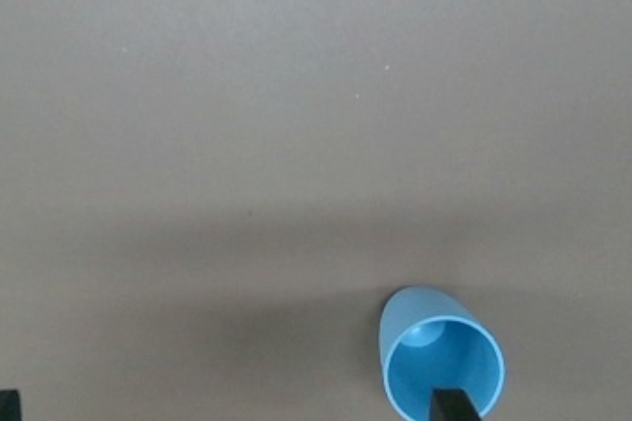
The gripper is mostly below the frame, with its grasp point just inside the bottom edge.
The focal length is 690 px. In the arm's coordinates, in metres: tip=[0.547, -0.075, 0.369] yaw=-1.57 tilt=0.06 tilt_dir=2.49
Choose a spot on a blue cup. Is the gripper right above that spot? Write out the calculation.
Blue cup: pixel (434, 345)
Spot straight below the gripper: (275, 159)
Gap right in the image ≈ 0.123 m
Gap up in the image ≈ -0.150 m
Image right, in the arm's axes = (cos(yaw), sin(yaw)) = (cos(-1.57), sin(-1.57)) = (0.001, -1.000)
Image up, in the arm's axes = (-sin(yaw), cos(yaw)) = (1.000, 0.001)
Move = gap right · image right + gap up · image up = 0.123 · (0.001, -1.000) + (-0.150) · (1.000, 0.001) = (-0.150, -0.123) m
Goal = tip + move = (0.547, -0.075) + (-0.150, -0.123) = (0.397, -0.198) m
Distance to move = √((-0.150)² + (-0.123)²) = 0.194 m
Lined up (within 0.02 m)? 0.194 ≥ 0.02, so no
